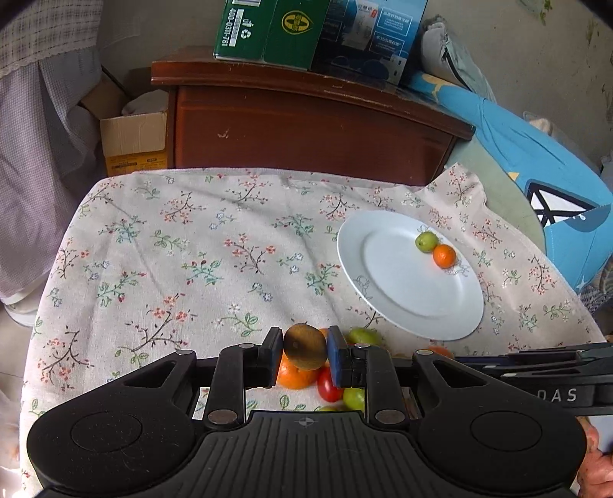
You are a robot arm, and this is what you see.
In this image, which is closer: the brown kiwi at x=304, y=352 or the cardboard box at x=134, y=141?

The brown kiwi

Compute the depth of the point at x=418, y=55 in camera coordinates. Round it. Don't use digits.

Forty-eight centimetres

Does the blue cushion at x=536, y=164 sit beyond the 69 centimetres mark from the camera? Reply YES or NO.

NO

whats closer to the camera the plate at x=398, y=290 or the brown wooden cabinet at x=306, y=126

The plate

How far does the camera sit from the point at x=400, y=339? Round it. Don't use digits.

Twenty-six centimetres

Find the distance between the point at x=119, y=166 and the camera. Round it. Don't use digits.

Forty-two centimetres

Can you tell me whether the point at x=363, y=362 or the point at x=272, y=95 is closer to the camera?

The point at x=363, y=362

